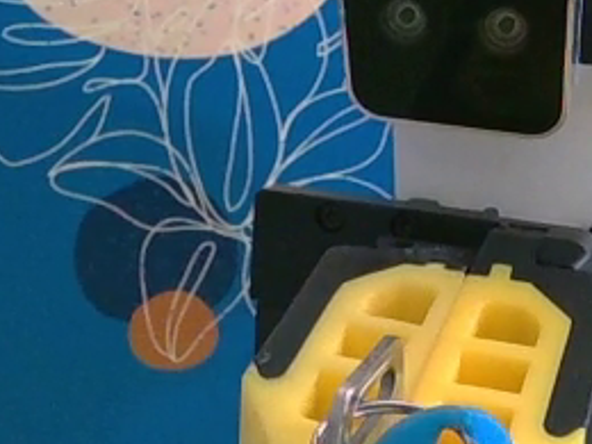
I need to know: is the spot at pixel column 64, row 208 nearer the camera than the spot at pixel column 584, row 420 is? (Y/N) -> N
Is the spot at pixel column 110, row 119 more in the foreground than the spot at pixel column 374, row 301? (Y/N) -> N
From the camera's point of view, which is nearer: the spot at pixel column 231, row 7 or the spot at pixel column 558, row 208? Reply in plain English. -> The spot at pixel column 558, row 208, by the look of it.
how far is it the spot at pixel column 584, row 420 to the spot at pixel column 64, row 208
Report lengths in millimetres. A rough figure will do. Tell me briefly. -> About 558 millimetres, straight-line.
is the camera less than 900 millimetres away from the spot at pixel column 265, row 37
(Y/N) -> Y
